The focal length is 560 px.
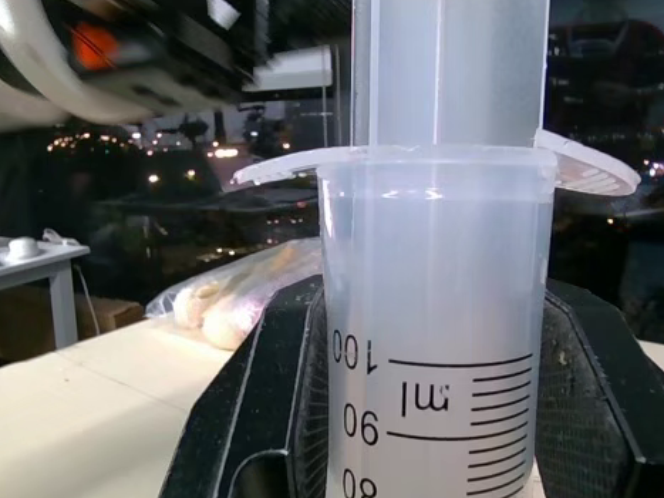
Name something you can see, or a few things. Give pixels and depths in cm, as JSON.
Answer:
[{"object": "flange", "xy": [593, 170], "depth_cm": 8.1}]

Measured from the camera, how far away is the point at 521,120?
0.079 meters

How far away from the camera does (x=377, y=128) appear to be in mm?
80

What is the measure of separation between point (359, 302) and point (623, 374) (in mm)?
34

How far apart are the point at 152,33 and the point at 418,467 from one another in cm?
12.1

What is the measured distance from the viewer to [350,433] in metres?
0.078

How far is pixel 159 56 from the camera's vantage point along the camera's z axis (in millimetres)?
146

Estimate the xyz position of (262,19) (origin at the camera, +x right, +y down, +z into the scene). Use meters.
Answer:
(-0.020, -0.064, 0.160)

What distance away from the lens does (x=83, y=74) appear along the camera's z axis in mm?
156

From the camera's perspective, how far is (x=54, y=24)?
15.0 cm

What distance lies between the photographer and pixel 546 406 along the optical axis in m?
0.079

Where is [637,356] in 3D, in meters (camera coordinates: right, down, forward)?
(0.038, 0.013, 0.068)

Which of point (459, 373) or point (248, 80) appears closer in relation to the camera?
point (459, 373)

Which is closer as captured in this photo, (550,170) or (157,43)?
(550,170)

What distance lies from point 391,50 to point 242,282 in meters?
0.651

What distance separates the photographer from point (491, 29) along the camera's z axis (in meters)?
0.075
